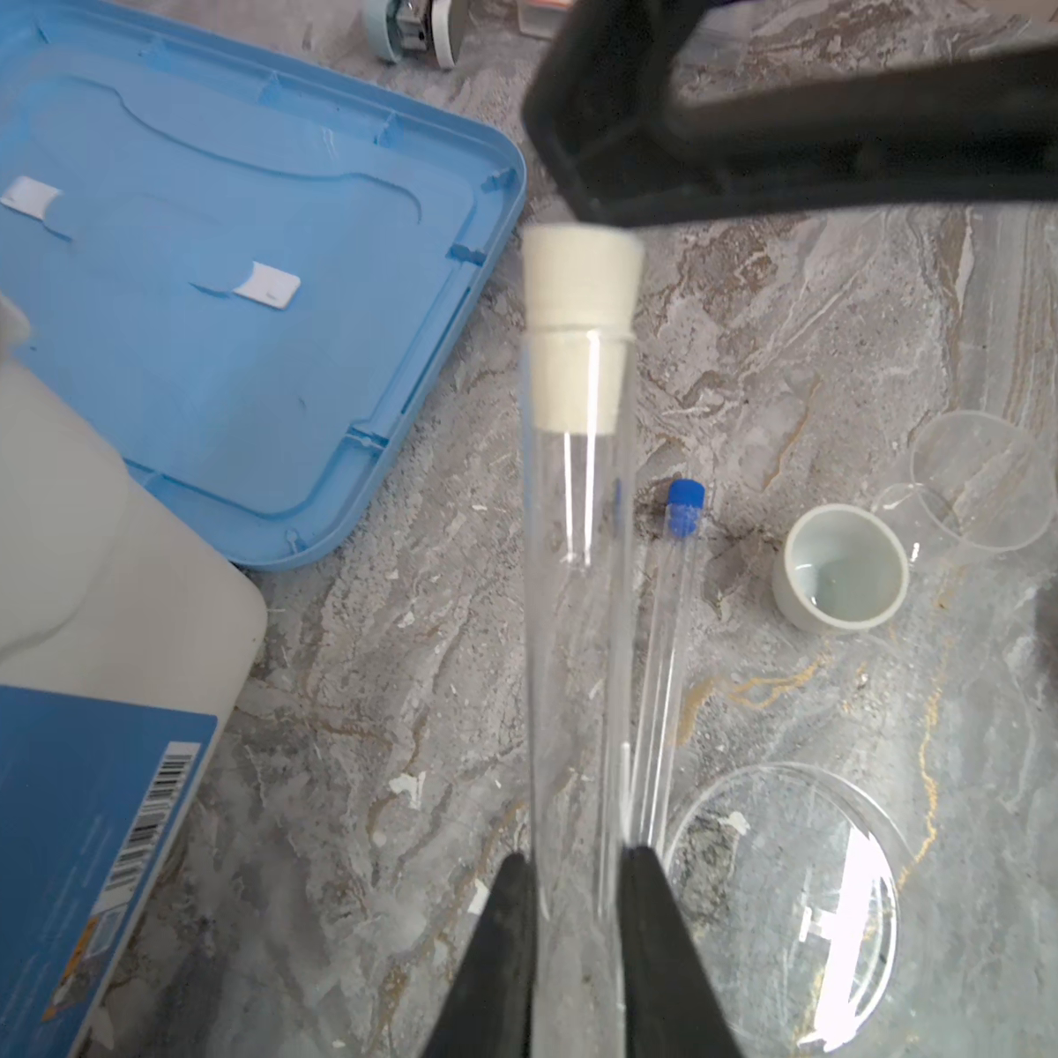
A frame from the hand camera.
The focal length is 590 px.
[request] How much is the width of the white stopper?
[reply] 0.5 in
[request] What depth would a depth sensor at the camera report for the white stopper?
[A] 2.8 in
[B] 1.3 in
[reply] A
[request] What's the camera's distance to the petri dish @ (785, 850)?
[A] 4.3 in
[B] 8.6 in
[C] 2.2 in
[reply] B
